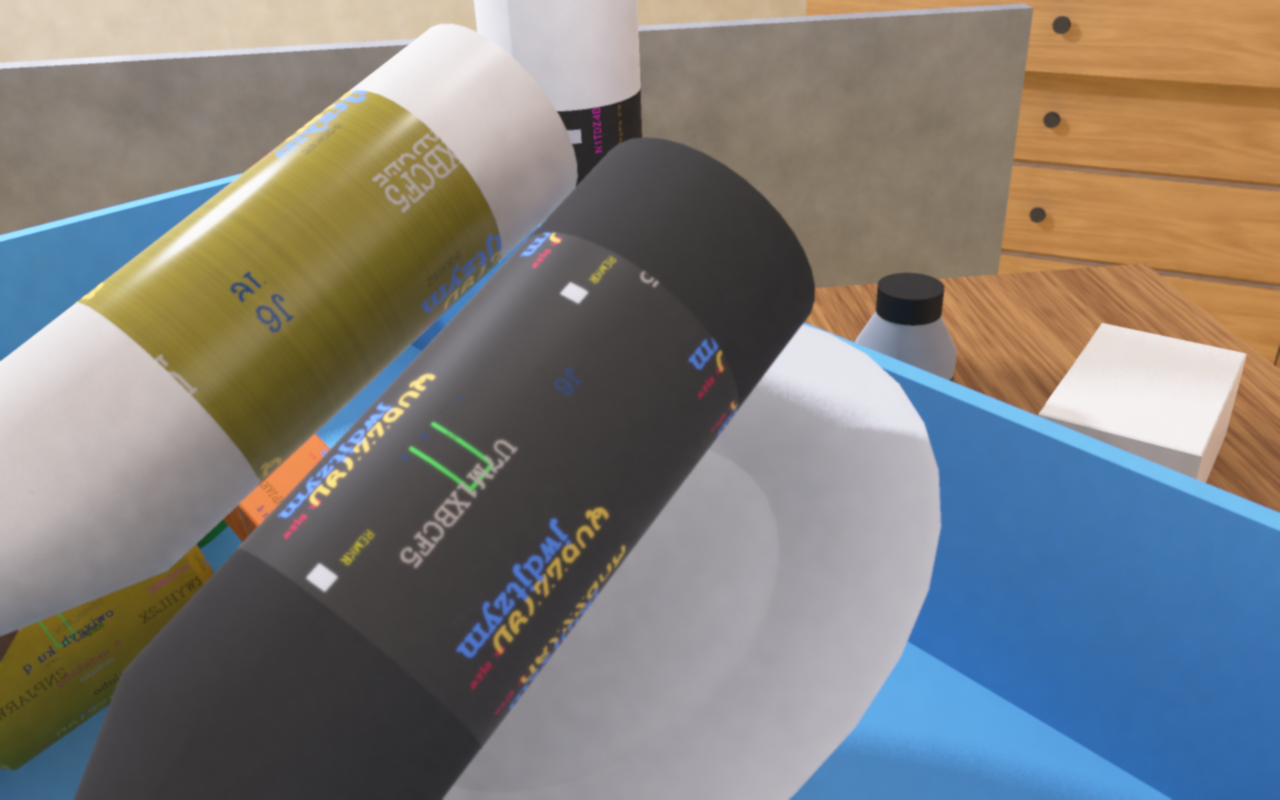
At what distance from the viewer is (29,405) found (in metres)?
0.299

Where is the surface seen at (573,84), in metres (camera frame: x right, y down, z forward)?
(-0.035, -0.166, 0.590)

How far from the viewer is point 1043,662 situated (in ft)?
1.323

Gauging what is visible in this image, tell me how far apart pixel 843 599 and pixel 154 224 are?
465mm

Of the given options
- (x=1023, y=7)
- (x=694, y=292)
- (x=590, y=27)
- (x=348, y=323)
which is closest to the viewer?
(x=694, y=292)

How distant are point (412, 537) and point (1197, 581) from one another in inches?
9.57

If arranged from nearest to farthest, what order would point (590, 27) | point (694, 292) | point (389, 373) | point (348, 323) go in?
1. point (694, 292)
2. point (348, 323)
3. point (590, 27)
4. point (389, 373)

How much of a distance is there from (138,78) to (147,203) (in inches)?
14.38

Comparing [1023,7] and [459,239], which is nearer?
[459,239]

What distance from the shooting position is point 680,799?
267 millimetres

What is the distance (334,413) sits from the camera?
1.175 ft

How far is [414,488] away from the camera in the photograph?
252 millimetres

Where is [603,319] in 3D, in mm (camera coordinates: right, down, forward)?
(-9, -20, 274)

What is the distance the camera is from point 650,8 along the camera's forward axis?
3522mm

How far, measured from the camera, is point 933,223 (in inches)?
40.59

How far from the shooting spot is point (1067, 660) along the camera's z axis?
395 mm

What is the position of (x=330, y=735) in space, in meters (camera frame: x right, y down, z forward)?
(-0.064, 0.069, 0.231)

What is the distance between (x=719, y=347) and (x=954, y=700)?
21.2 cm

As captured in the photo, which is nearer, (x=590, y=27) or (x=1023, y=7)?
(x=590, y=27)

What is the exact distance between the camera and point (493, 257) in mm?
381

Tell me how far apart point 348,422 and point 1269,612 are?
45.5 centimetres

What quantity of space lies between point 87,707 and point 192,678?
0.200 m
